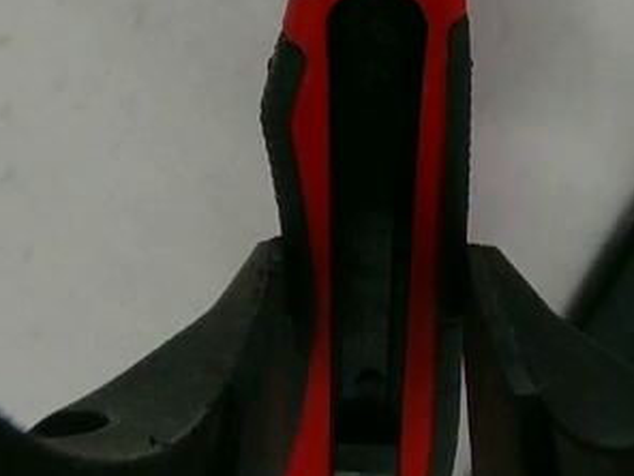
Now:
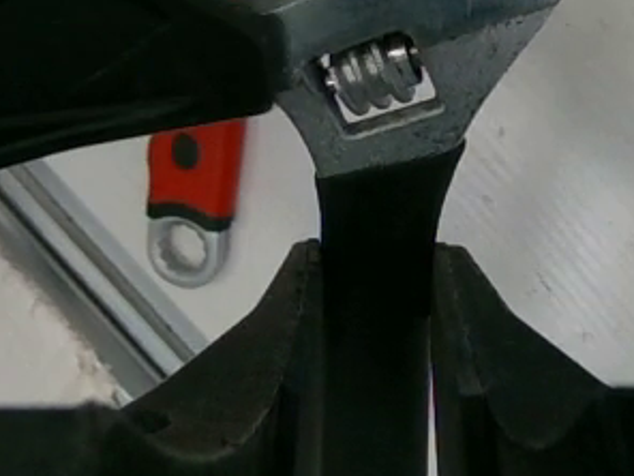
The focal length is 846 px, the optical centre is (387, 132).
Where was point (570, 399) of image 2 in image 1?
on the gripper
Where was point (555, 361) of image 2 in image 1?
on the gripper
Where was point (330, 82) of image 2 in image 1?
moved
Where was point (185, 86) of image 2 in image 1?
moved
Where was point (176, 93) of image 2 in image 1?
moved
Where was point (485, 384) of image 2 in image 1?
on the gripper
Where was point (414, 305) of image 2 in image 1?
on the gripper
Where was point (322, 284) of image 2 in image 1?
on the gripper
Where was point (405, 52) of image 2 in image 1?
moved
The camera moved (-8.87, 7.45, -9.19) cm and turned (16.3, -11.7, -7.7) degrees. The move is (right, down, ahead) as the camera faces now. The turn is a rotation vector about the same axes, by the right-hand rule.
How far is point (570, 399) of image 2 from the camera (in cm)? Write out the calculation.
Match in image 1: it moves with the camera, so can't triangulate
Estimated depth ≈ 7.9 cm
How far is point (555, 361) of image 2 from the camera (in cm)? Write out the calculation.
Match in image 1: it moves with the camera, so can't triangulate
Estimated depth ≈ 9.1 cm
